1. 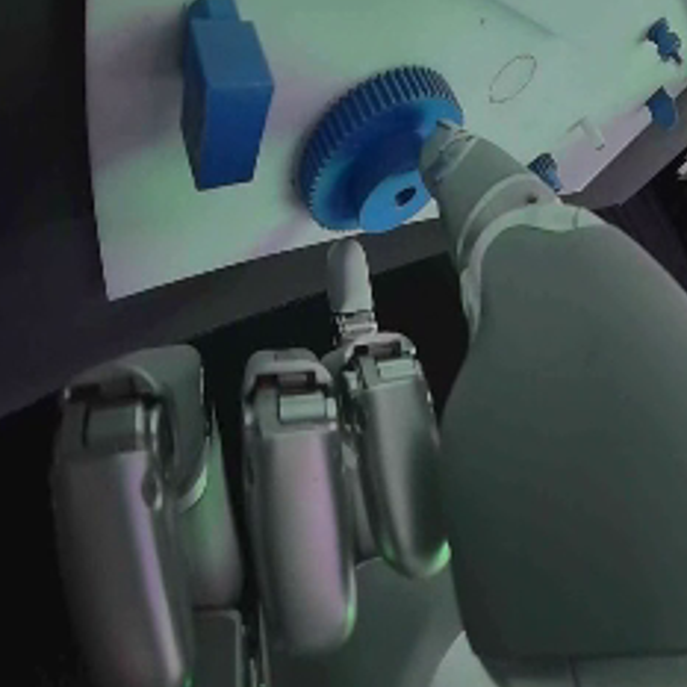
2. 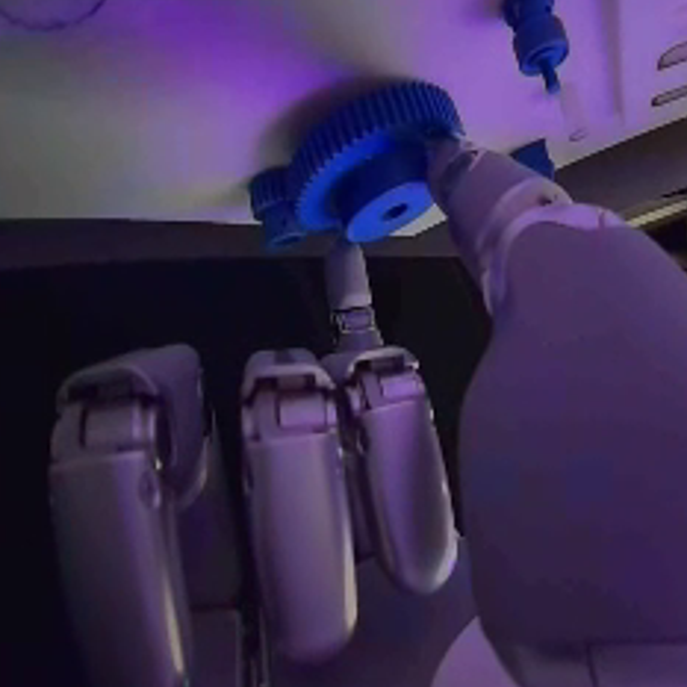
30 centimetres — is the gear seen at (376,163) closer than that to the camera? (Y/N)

Y

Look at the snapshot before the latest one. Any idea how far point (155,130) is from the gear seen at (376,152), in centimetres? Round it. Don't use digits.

six centimetres

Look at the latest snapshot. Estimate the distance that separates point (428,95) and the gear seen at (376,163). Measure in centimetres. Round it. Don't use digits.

two centimetres

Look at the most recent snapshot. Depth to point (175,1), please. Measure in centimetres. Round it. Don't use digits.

six centimetres

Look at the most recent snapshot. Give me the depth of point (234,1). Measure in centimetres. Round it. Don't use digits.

seven centimetres

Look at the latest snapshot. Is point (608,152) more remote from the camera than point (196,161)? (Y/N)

Y

